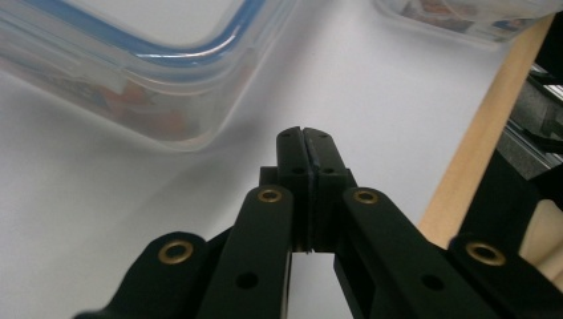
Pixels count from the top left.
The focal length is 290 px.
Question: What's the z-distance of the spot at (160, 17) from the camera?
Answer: approximately 151 mm

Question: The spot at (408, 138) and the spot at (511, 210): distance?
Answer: approximately 214 mm

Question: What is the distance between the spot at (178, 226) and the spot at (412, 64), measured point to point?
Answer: approximately 173 mm

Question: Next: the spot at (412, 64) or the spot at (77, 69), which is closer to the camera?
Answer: the spot at (77, 69)

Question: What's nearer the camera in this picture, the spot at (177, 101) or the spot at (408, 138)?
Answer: the spot at (177, 101)

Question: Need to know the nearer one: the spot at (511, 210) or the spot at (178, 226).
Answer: the spot at (178, 226)

